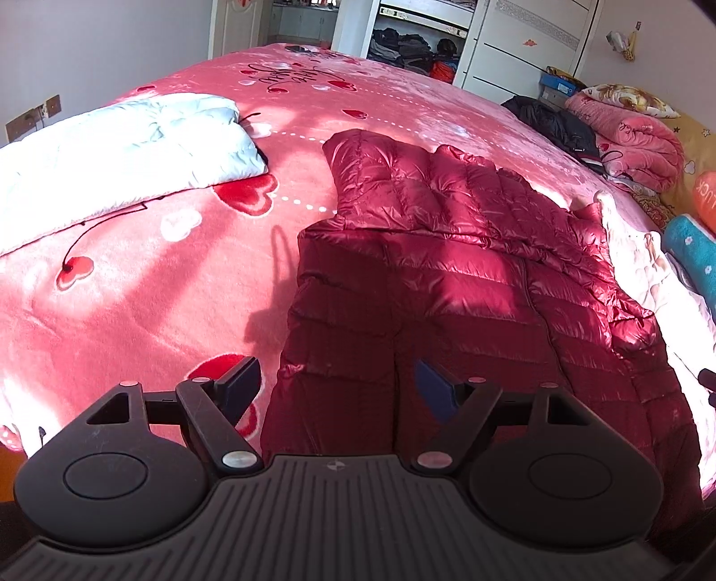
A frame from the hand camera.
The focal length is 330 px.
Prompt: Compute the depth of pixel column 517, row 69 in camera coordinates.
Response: That's 1.789 m.

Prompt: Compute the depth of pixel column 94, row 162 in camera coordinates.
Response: That's 0.262 m.

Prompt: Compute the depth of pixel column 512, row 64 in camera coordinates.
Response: That's 1.778 m.

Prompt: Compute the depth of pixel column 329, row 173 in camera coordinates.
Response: That's 0.419 m.

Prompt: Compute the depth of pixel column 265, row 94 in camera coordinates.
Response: That's 0.608 m.

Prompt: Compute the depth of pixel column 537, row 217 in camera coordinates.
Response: That's 0.360 m.

